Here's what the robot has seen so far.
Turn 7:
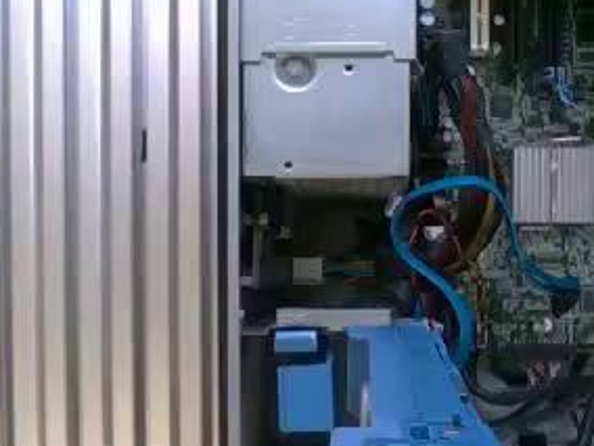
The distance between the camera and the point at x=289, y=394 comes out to 31.7 centimetres.
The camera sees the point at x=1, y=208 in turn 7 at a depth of 47.8 centimetres.
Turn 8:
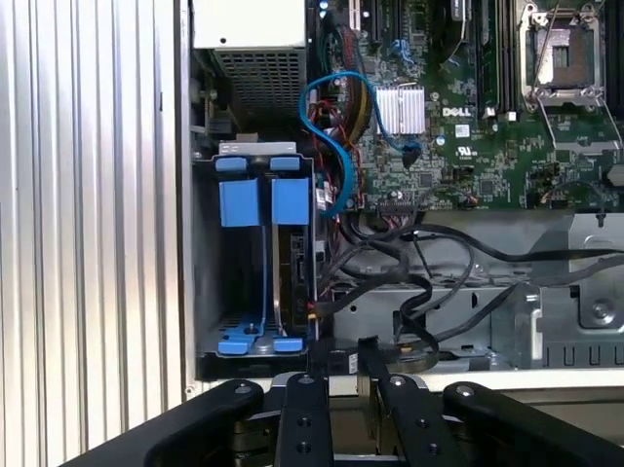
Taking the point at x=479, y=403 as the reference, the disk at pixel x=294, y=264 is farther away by 12.8 centimetres.
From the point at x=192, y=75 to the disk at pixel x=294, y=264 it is 12.2 centimetres.
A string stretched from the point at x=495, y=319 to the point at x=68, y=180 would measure 38.7 centimetres.
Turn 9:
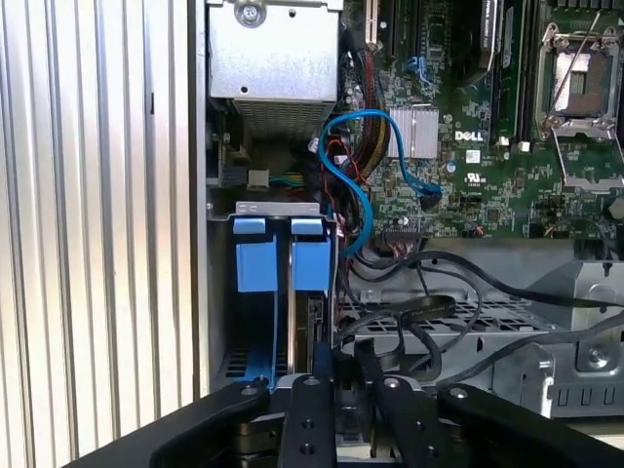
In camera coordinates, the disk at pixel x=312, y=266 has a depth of 20.8 centimetres.
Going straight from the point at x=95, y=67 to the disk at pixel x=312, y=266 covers 26.9 centimetres.
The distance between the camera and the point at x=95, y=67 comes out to 32.3 centimetres.
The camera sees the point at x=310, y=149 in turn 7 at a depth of 31.2 centimetres.
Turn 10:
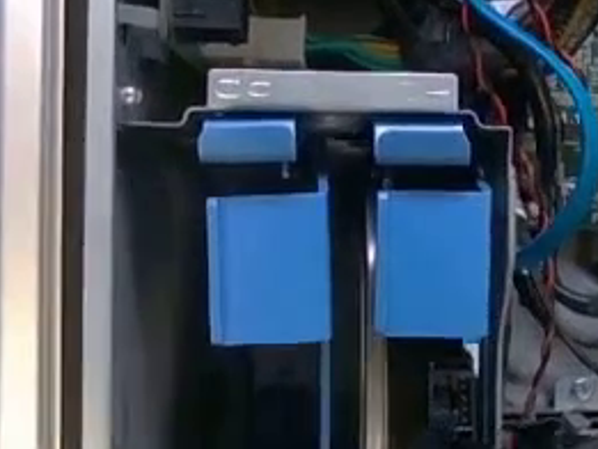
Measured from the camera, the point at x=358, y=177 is 16.9 centimetres away.
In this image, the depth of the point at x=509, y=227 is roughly 16.5 centimetres.
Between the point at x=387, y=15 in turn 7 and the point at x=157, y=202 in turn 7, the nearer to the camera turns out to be the point at x=387, y=15 in turn 7.
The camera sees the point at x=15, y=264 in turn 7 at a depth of 47.4 centimetres.
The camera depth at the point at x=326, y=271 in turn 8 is 24.8 centimetres.
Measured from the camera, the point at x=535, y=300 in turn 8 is 22.3 centimetres away.
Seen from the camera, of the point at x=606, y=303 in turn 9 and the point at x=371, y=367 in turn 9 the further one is the point at x=606, y=303 in turn 9.
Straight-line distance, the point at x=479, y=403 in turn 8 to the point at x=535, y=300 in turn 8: 15.1 centimetres.
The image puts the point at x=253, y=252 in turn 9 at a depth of 20.4 centimetres.
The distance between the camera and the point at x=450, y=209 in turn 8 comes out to 36.4 centimetres.
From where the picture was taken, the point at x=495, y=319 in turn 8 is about 27.4 centimetres away.
